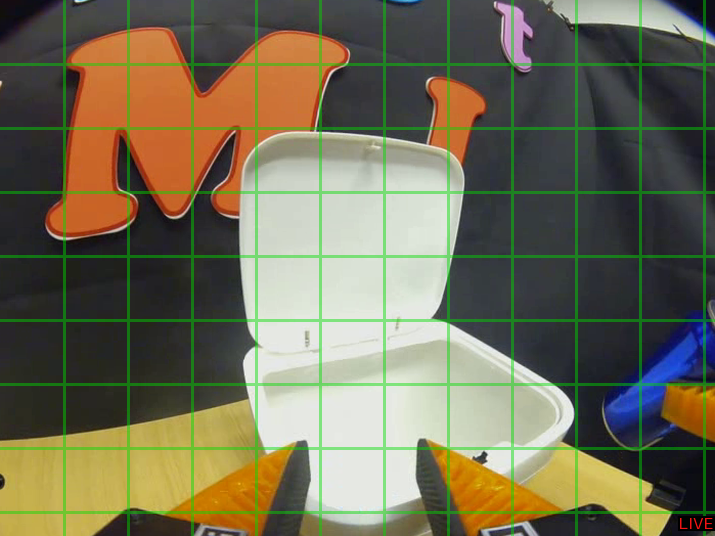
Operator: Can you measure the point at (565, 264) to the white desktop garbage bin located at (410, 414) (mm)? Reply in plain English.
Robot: The distance is about 595 mm.
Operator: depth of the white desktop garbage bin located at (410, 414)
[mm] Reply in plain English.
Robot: Around 340 mm.
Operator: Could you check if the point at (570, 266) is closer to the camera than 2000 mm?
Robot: yes
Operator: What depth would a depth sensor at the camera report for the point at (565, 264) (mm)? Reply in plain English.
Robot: The point at (565, 264) sits about 679 mm away.
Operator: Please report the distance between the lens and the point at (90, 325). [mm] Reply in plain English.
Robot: Looks like 314 mm.
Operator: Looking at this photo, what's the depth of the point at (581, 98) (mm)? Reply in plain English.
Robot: Estimated at 599 mm.
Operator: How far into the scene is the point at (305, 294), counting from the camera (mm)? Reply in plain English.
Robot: It's 257 mm away.
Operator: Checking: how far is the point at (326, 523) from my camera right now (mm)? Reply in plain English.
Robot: About 103 mm from the camera.
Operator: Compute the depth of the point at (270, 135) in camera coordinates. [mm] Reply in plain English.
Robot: Maybe 368 mm.
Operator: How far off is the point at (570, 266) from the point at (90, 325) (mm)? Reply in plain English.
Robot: Approximately 940 mm.
